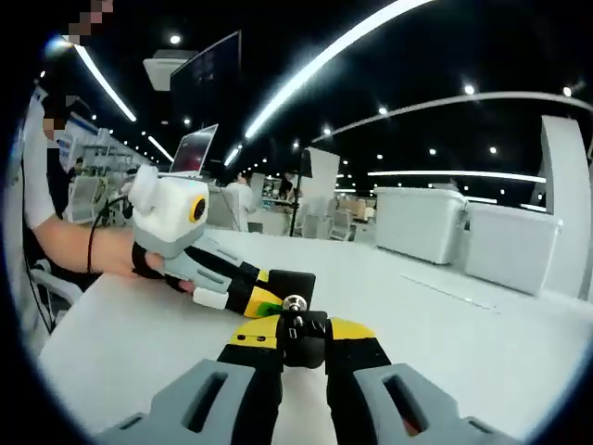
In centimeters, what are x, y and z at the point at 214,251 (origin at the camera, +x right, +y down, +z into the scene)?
(-10.1, 3.1, 19.6)

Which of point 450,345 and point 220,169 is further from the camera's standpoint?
point 220,169

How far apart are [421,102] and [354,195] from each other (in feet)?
10.544

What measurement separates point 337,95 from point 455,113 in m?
2.094

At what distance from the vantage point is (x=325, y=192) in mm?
5082

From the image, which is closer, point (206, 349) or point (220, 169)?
point (206, 349)

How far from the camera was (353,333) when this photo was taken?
82mm

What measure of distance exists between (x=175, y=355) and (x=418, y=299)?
1.165 feet

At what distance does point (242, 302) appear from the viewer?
0.542ft

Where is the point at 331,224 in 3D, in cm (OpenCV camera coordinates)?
(44.9, 2.1, 362.3)

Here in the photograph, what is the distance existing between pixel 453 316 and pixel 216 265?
341 mm

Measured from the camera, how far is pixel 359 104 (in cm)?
294.8

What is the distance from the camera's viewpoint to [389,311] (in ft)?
0.794

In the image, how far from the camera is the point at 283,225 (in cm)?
218.9

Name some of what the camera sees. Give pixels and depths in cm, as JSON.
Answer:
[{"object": "screw knob", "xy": [295, 303], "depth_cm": 16.7}]

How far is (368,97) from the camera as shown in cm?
269.7

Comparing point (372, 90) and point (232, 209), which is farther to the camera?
point (372, 90)

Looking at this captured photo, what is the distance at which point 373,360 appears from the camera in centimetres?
6.0
